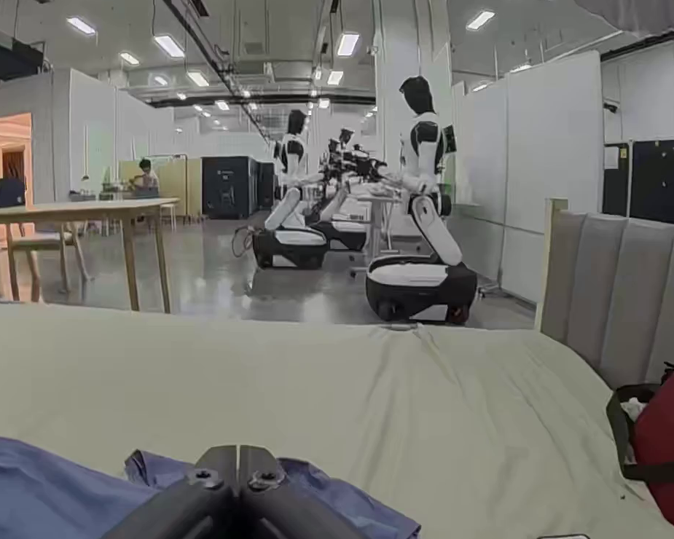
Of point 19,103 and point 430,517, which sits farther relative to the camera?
point 19,103

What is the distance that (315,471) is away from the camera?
19.77 inches

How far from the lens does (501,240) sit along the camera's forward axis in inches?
129.35

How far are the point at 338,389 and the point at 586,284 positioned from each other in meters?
0.65

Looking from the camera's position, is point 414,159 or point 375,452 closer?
point 375,452

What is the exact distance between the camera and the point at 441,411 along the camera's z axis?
696 millimetres

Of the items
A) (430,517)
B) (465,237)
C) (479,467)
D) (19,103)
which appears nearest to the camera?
(430,517)

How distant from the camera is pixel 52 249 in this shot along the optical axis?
2.66 meters

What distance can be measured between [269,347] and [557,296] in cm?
78.0

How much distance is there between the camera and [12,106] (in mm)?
5515

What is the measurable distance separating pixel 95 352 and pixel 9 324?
0.38 m

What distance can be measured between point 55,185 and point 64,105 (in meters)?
1.45

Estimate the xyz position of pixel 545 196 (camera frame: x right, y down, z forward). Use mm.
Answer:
(1505, -509, 2742)

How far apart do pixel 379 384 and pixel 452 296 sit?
5.994ft

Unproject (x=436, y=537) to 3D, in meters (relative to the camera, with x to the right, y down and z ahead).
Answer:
(0.129, 0.301, 0.409)

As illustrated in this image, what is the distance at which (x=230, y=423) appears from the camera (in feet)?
2.02

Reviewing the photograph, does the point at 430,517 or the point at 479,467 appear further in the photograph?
the point at 479,467

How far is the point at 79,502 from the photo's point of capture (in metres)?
0.37

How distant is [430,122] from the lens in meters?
2.35

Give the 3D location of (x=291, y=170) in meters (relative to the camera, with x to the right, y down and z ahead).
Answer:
(-0.403, -0.925, 3.796)

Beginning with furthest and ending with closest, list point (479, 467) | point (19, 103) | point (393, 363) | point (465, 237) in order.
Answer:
point (19, 103) > point (465, 237) > point (393, 363) > point (479, 467)

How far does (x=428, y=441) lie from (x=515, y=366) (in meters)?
0.39

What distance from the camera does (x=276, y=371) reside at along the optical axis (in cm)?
82.5
